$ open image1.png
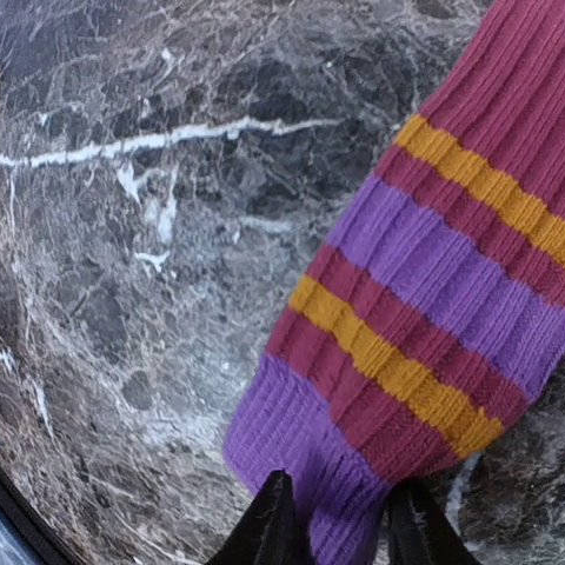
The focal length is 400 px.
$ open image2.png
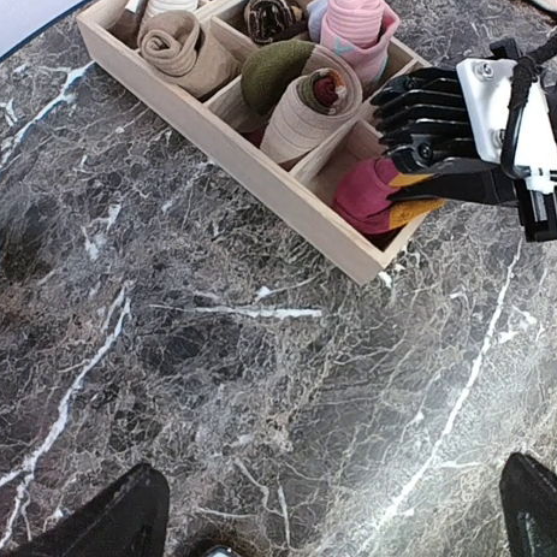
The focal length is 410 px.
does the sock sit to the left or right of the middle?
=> left
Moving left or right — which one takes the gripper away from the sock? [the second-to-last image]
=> left
